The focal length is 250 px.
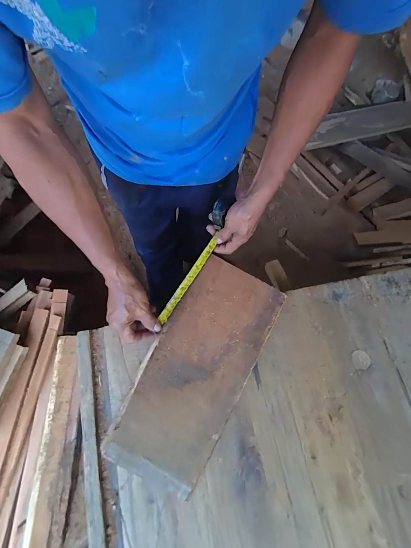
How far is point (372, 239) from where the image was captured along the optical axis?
1167 millimetres

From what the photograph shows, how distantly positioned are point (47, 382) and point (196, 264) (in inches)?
19.62

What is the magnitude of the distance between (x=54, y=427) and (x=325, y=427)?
0.60 m

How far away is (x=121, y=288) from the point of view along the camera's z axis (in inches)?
15.68

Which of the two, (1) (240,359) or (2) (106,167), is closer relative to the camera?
(1) (240,359)

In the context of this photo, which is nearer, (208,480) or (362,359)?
(208,480)

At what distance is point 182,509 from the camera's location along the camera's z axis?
0.42 m

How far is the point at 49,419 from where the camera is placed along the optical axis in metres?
0.61

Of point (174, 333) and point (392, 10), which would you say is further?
point (174, 333)

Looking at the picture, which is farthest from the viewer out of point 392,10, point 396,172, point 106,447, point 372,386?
point 396,172

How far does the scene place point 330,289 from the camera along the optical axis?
1.717 ft

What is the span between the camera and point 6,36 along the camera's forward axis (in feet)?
0.67

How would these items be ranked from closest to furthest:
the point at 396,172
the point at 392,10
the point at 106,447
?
1. the point at 392,10
2. the point at 106,447
3. the point at 396,172

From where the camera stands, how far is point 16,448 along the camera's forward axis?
60.3cm

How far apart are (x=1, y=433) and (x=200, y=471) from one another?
51.9cm

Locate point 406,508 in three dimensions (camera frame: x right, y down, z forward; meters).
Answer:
(0.322, 0.375, 0.433)

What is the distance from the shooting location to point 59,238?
1.27m

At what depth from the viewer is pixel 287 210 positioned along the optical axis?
1296 millimetres

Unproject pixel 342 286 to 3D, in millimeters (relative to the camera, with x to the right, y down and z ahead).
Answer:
(280, 24, 527)

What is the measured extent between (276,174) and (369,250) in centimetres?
92.4

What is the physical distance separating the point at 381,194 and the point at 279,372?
4.100ft

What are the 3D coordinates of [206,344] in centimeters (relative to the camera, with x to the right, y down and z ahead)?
(0.0, 12.7, 46.6)

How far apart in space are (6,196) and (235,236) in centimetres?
98.0
